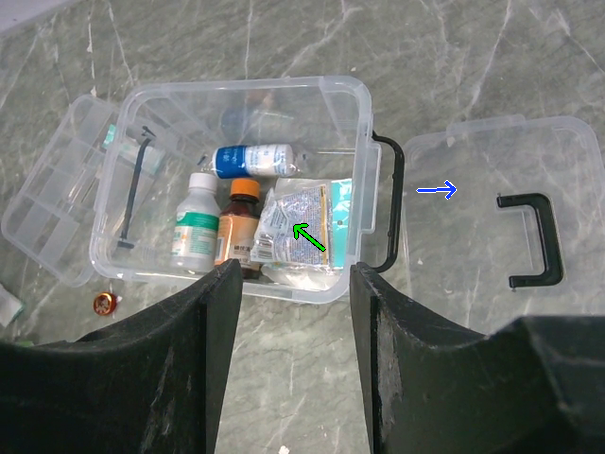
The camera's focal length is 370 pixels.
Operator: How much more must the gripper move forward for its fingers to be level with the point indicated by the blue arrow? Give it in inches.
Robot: Around 6.6 in forward.
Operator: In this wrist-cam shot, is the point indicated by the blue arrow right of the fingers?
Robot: yep
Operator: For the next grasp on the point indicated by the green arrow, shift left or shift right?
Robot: The point indicated by the green arrow? left.
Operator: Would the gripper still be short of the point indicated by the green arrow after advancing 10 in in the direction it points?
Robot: nope
